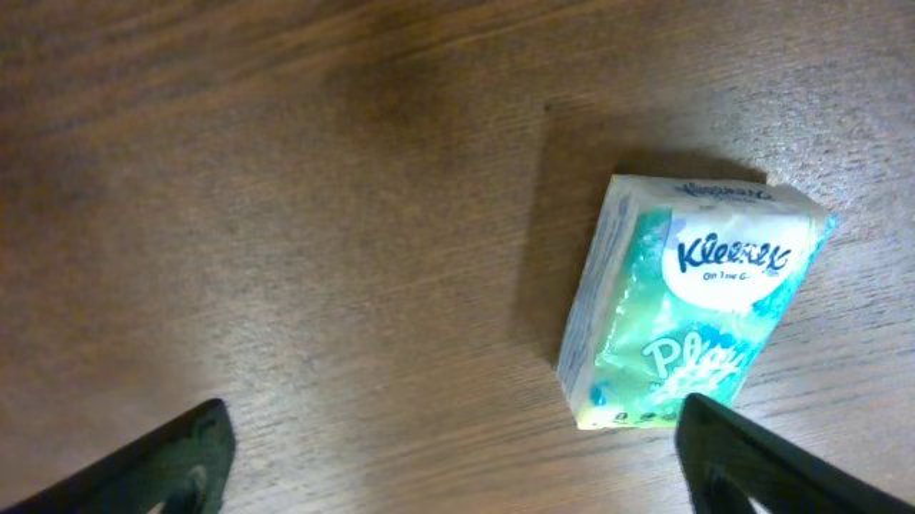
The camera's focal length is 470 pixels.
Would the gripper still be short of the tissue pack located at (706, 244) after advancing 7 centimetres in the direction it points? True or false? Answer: False
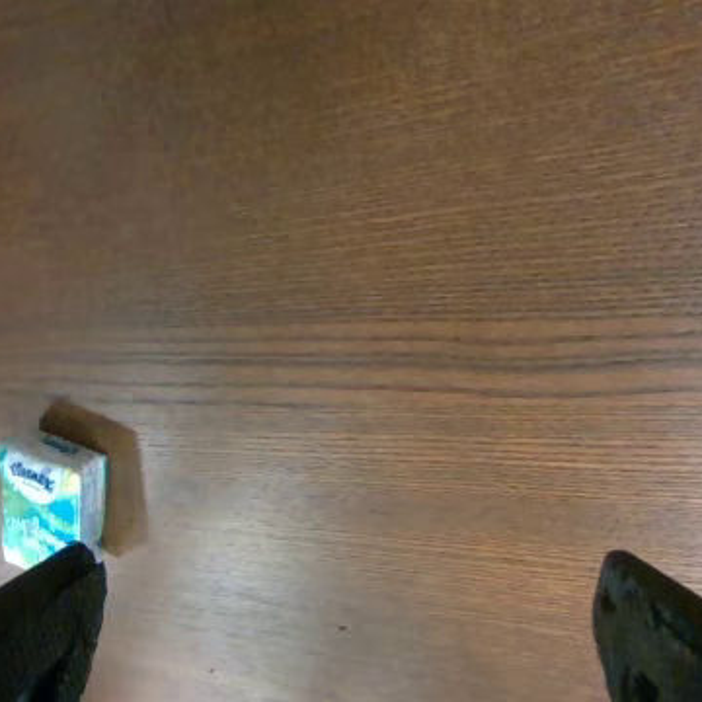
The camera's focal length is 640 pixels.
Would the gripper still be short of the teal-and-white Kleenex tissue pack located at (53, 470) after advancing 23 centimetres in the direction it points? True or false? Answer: False
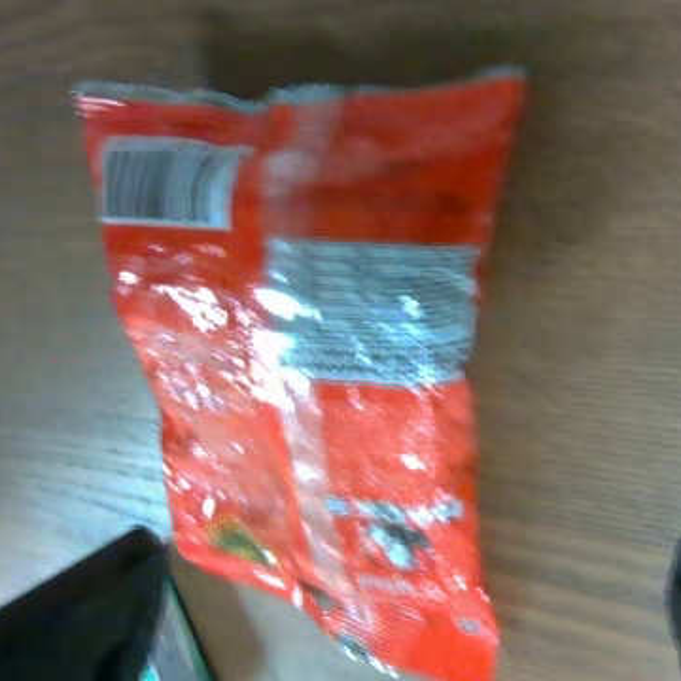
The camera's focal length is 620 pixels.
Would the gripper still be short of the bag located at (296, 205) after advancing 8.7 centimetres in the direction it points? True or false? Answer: False
